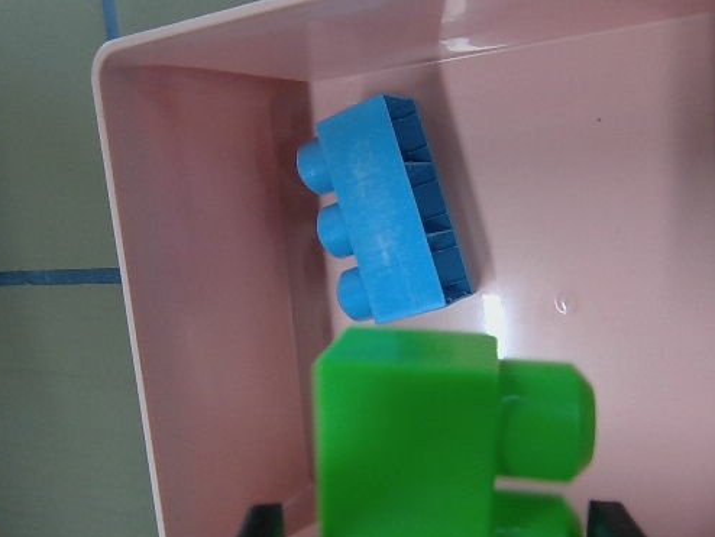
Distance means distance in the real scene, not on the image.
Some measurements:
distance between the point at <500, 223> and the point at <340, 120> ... 0.08 m
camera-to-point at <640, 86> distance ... 0.27 m
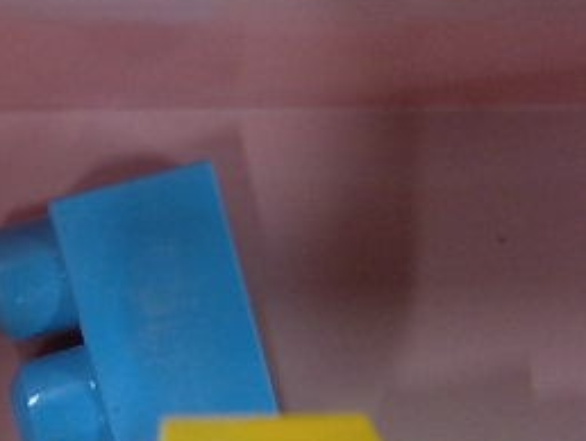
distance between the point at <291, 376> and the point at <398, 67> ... 0.09 m
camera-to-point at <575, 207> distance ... 0.29 m
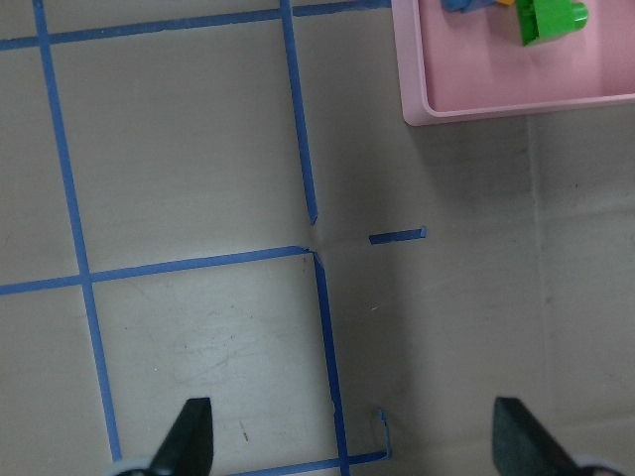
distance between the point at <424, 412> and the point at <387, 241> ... 0.19 m
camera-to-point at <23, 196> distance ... 0.46 m
